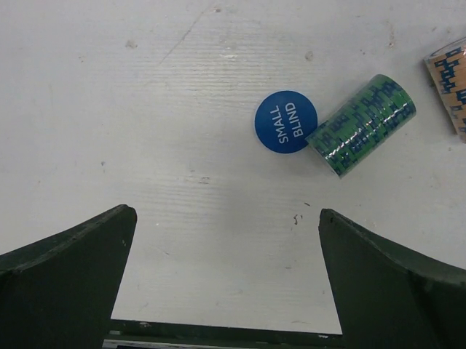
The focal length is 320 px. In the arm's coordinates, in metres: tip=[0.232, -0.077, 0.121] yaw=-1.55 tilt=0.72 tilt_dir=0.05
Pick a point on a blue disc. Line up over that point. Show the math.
Blue disc: pixel (286, 114)
Spot straight below the gripper: (235, 176)
Gap right in the image ≈ 0.039 m
Gap up in the image ≈ 0.049 m
Image right, in the arm's axes = (cos(yaw), sin(yaw)) = (cos(-1.55), sin(-1.55)) = (0.021, -1.000)
Image up, in the arm's axes = (-sin(yaw), cos(yaw)) = (1.000, 0.021)
Move = gap right × image right + gap up × image up = 0.039 × (0.021, -1.000) + 0.049 × (1.000, 0.021) = (0.050, -0.038) m
Target = tip + move = (0.232, -0.077) + (0.050, -0.038) = (0.282, -0.115) m
Distance to move = √(0.050² + (-0.038)²) = 0.063 m
Lined up to begin with (within 0.02 m)? 0.063 ≥ 0.02, so no
